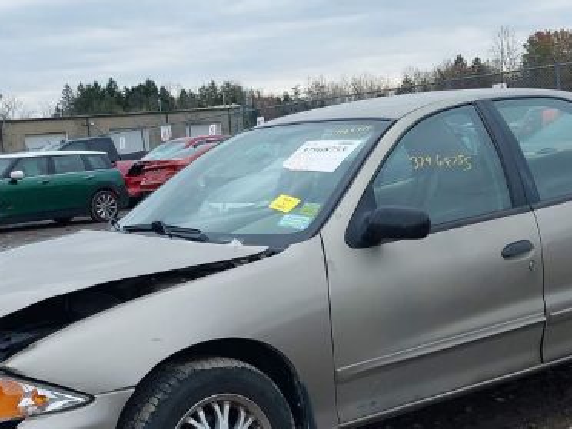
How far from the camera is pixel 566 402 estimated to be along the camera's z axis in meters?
5.59

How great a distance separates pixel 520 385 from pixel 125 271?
284 centimetres

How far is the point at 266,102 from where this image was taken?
144 ft

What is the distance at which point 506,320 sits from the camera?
474cm

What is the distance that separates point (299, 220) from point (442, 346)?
0.80 m

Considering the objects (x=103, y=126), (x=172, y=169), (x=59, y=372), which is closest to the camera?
(x=59, y=372)

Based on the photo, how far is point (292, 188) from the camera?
465 centimetres

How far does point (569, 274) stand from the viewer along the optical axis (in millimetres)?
5017

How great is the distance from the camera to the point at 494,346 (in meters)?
4.71

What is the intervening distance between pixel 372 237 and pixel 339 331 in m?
0.40

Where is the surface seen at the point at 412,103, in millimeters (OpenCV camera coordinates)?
(576, -503, 4979)

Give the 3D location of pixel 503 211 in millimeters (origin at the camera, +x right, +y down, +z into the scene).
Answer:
(971, -10, 4876)

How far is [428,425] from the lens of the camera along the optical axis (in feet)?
17.5

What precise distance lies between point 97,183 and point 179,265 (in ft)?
58.8

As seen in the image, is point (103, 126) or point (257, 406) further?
point (103, 126)

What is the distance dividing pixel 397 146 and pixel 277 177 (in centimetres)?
54

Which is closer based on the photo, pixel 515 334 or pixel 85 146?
pixel 515 334

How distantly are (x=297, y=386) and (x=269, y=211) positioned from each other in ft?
2.77

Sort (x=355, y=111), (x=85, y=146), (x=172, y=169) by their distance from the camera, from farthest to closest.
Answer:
(x=85, y=146) → (x=172, y=169) → (x=355, y=111)

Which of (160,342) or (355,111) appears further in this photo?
(355,111)

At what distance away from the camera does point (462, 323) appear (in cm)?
457

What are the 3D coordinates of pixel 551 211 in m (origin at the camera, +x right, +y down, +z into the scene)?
(1.22, -0.01, 5.03)

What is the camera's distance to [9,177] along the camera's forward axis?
67.2 ft
